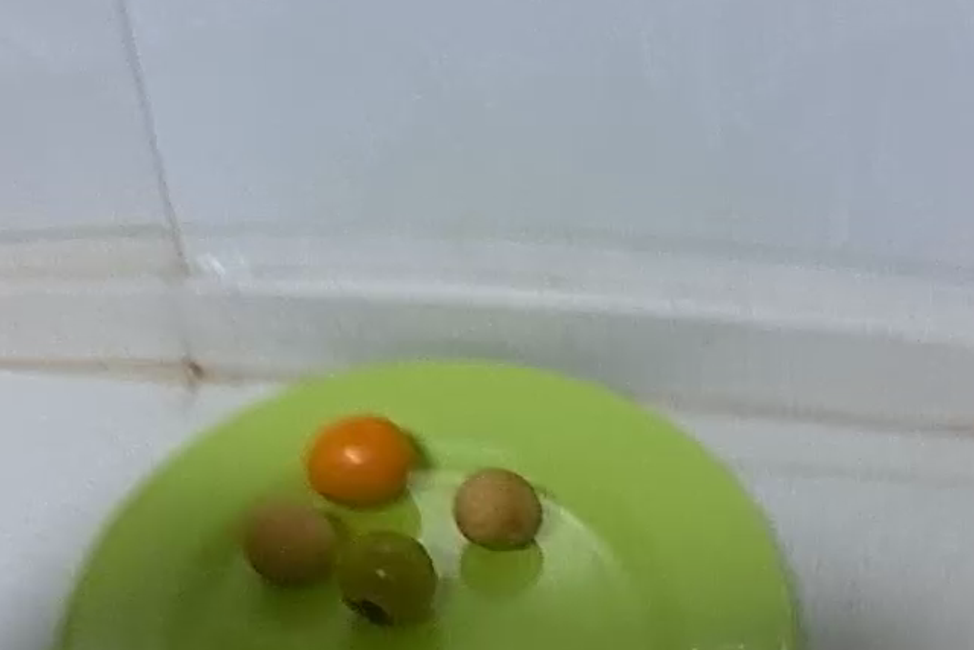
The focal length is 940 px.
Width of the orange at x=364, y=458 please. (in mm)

My estimate is 35 millimetres.

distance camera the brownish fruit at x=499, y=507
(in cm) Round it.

That's 30 centimetres.

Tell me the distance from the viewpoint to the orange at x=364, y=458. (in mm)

I'd estimate 305 millimetres.

